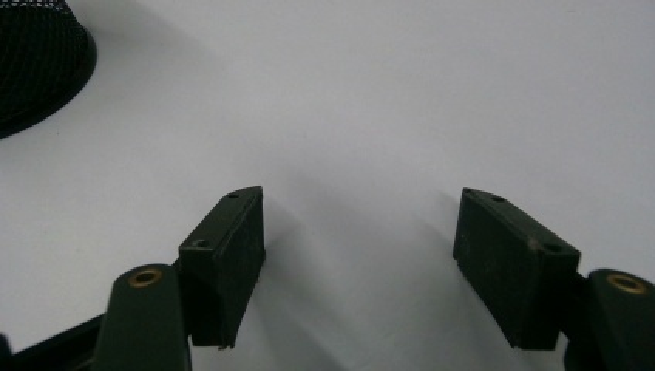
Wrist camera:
Operator: Compute the depth of the spot at x=504, y=42 in camera coordinates. In m, please. Tell me briefly.
Robot: Somewhere near 0.160 metres.
Operator: Identify whichever of the spot at x=504, y=169 and the spot at x=541, y=19 lies farther from the camera. Tell me briefly.
Robot: The spot at x=541, y=19 is farther.
Operator: camera to the spot at x=87, y=68 distance pls
In m, please. Tell me briefly.
Robot: Estimated at 0.148 metres.
Operator: How far is the spot at x=597, y=186 from me, looking through this camera? In m, please. Tell me briefly.
Robot: Close to 0.119 metres.
